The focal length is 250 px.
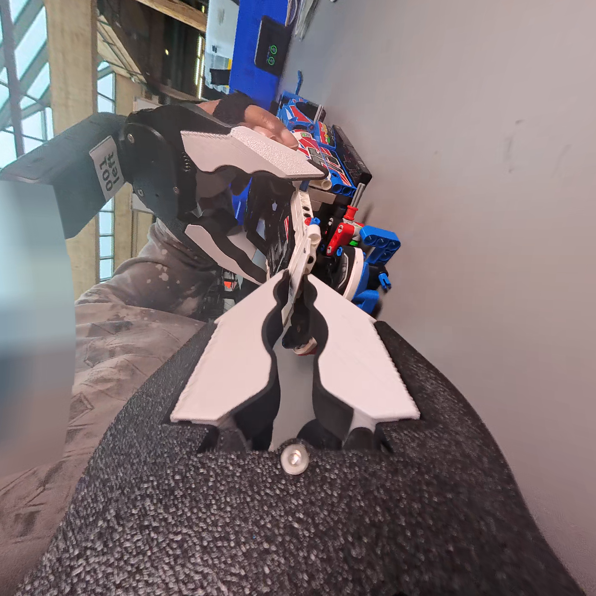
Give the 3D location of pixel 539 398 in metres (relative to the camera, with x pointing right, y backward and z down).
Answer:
(0.073, -0.076, 0.030)

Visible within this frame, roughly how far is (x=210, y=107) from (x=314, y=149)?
0.284 ft

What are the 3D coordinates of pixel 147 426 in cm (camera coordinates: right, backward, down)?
(-3.7, -6.1, 3.1)

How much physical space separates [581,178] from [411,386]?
0.257ft

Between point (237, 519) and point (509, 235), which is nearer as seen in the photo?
point (237, 519)

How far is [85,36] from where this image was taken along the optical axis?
3.52 meters

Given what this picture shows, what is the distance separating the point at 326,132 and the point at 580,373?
0.21 meters

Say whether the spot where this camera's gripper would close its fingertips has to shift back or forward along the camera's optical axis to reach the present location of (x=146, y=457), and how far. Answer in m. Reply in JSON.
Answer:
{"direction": "back", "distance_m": 0.097}

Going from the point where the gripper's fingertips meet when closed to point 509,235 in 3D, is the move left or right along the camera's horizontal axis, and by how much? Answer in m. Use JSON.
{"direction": "right", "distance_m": 0.075}

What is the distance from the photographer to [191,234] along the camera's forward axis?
0.751 feet

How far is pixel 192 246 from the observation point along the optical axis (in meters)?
0.24

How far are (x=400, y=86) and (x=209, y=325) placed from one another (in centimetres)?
18.4

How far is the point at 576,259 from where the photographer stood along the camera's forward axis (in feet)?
0.24

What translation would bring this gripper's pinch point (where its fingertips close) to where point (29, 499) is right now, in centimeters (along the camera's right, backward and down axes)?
(-22.2, -5.4, 18.1)

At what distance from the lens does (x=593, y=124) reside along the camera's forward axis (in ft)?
0.24

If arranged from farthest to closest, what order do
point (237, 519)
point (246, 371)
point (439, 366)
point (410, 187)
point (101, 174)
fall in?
point (101, 174) > point (410, 187) > point (439, 366) > point (246, 371) > point (237, 519)

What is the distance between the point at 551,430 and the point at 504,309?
0.124 ft

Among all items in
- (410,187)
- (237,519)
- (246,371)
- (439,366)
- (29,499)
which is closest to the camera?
(237,519)

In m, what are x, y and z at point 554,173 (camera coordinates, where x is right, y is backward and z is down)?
(0.081, -0.079, -0.040)

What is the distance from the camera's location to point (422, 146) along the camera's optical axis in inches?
5.26

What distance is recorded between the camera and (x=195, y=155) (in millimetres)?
175

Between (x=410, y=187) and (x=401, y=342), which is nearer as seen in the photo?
(x=401, y=342)

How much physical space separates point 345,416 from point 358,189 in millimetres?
146

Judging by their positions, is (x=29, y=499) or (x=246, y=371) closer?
(x=246, y=371)

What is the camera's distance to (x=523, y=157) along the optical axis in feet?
0.29

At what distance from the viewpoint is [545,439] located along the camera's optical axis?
7.3cm

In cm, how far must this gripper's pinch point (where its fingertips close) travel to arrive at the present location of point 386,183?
8.1
